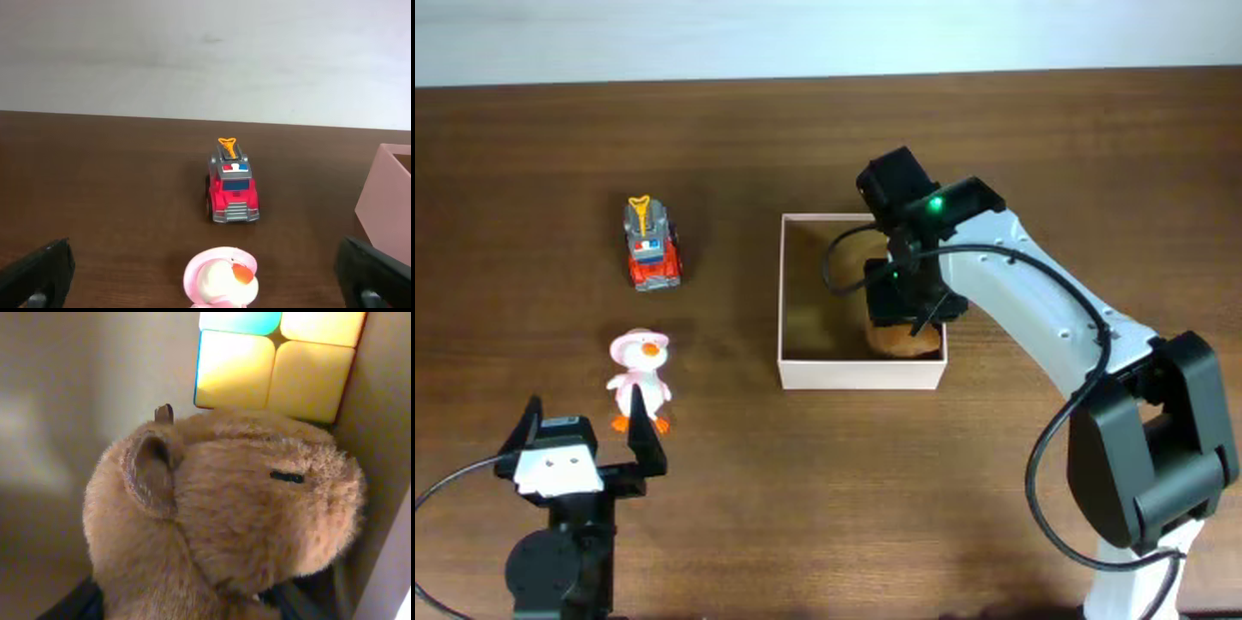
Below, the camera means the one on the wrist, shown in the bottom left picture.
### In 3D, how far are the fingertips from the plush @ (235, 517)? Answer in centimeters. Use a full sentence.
Measured at the fingertips, my distance to the plush @ (235, 517) is 3.7 cm.

